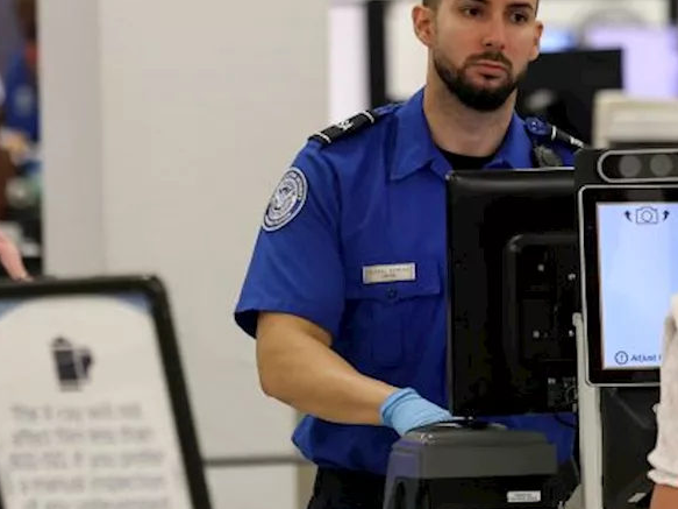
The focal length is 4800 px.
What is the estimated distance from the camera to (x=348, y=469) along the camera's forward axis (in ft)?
24.0

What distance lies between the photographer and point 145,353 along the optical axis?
405 cm

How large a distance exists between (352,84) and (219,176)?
15.0 metres

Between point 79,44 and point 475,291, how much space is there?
5.19 m

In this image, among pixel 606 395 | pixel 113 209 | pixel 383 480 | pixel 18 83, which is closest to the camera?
pixel 606 395

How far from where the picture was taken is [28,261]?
1428 centimetres

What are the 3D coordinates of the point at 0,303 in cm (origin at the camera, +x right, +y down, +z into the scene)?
(-29, 4, 414)

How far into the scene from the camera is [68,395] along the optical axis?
4.12 meters

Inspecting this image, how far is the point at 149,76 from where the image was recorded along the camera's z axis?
37.8ft

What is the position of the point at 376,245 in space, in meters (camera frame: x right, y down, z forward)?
(0.06, -0.01, 7.40)

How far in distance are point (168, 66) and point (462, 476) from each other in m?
5.57

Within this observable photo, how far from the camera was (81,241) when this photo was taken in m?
11.8

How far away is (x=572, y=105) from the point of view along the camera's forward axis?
17.2 m

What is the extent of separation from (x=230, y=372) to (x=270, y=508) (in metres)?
0.35

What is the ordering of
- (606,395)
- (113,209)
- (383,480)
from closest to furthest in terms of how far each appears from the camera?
(606,395) < (383,480) < (113,209)

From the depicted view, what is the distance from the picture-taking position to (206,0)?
37.9ft

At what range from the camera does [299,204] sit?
7.33 m

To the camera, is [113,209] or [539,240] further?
[113,209]

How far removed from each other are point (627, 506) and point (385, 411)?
2.37ft

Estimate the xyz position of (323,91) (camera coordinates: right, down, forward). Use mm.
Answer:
(-37, -397, 11691)

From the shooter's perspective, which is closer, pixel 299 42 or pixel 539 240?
pixel 539 240

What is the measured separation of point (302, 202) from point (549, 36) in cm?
2424

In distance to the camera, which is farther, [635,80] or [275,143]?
[635,80]
